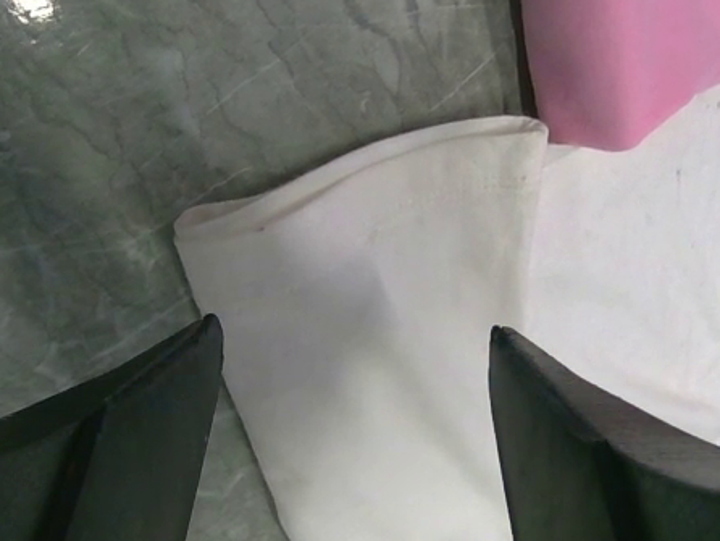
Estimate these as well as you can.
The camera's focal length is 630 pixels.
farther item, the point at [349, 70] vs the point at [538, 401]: The point at [349, 70].
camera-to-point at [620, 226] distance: 26.8cm.
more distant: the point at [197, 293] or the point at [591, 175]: The point at [591, 175].
